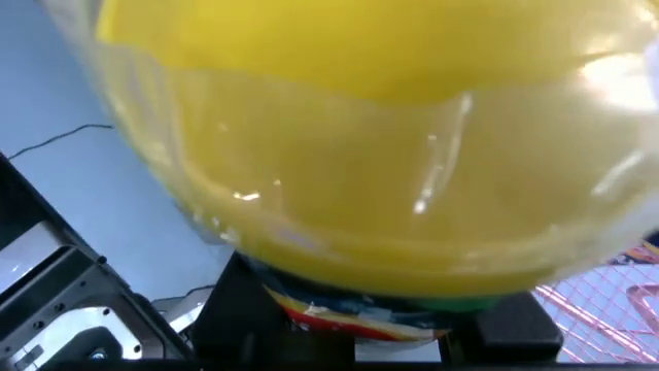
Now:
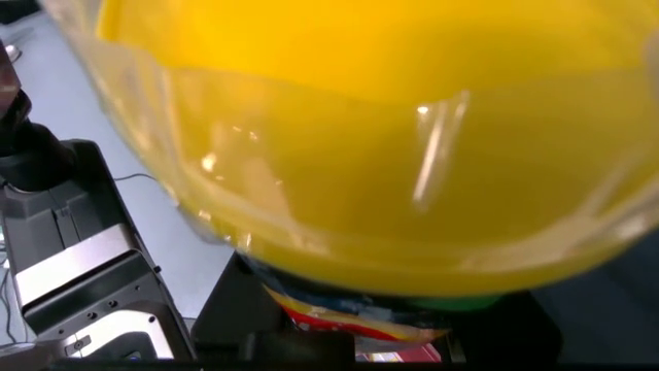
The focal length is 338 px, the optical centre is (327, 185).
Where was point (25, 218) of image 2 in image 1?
out of view
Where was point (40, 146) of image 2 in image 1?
out of view
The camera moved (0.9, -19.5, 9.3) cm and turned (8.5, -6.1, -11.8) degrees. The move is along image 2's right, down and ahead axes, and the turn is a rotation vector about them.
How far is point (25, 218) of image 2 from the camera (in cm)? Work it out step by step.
Match in image 1: out of view, so can't triangulate
Estimated depth ≈ 47.3 cm
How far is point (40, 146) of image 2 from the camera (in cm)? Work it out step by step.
Match in image 1: out of view, so can't triangulate
Estimated depth ≈ 47.0 cm
